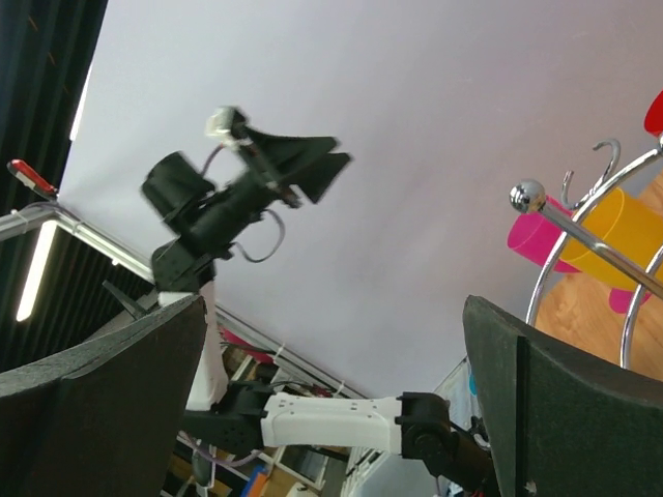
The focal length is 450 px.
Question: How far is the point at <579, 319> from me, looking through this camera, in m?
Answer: 0.627 meters

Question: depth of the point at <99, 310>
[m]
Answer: 4.521 meters

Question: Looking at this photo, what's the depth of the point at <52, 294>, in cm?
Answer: 368.5 centimeters

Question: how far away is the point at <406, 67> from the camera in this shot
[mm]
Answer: 731 millimeters

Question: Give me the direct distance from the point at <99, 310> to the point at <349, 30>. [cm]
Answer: 455.3 centimeters

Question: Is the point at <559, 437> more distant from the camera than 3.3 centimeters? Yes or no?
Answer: Yes

